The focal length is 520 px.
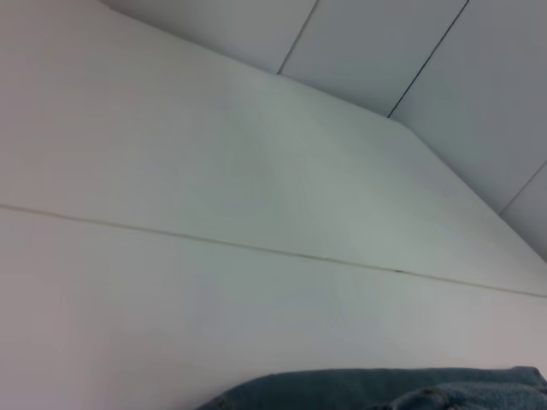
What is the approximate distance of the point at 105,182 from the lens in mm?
469

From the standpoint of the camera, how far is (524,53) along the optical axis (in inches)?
42.38

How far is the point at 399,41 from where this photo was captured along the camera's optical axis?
1.19 m

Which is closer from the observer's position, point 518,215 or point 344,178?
point 344,178

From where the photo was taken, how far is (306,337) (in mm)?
432

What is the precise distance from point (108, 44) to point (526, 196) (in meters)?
0.82

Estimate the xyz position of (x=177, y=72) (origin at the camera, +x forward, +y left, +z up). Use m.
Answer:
(0.794, 0.137, 0.206)

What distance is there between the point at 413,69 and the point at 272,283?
94.1 cm

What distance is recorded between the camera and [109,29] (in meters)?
0.80

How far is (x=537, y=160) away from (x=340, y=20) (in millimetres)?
479

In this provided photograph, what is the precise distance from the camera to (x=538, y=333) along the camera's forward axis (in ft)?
2.21

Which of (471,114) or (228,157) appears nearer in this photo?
(228,157)

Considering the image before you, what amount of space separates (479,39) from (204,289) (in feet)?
3.31

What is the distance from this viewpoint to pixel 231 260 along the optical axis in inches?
18.42

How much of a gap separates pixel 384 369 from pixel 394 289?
0.17 m

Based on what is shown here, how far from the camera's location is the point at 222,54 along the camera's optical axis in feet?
3.31

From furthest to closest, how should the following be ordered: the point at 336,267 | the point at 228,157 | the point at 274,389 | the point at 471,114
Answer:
the point at 471,114 → the point at 228,157 → the point at 336,267 → the point at 274,389

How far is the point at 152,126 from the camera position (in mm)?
605

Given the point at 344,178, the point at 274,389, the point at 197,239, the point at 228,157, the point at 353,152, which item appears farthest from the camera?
the point at 353,152

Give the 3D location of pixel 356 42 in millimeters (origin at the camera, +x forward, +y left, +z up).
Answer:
(1136, -194, 360)

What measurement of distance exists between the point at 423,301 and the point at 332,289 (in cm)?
13.5

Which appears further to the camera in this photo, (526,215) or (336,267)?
(526,215)

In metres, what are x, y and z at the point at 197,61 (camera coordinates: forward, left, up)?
(0.882, 0.117, 0.246)
